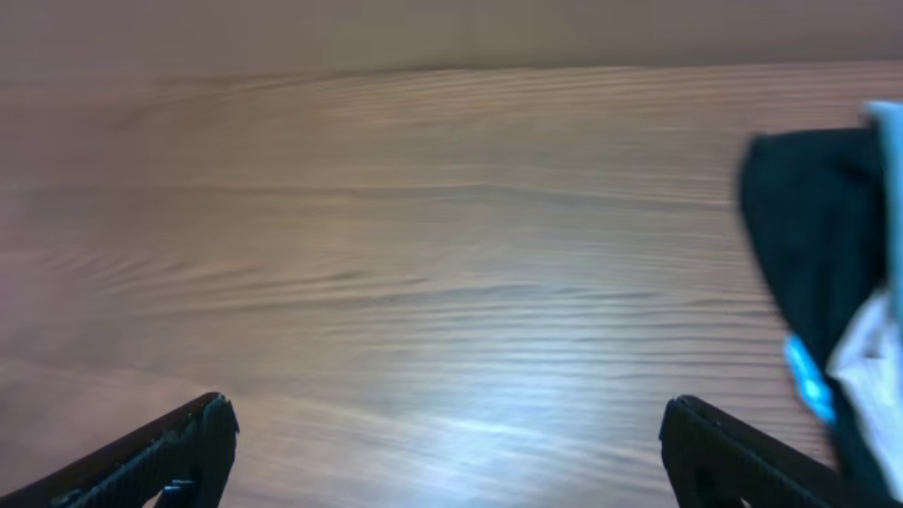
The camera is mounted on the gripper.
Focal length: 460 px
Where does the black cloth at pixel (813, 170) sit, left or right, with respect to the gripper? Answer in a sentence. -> The answer is right.
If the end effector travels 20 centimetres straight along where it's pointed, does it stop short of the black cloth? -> yes
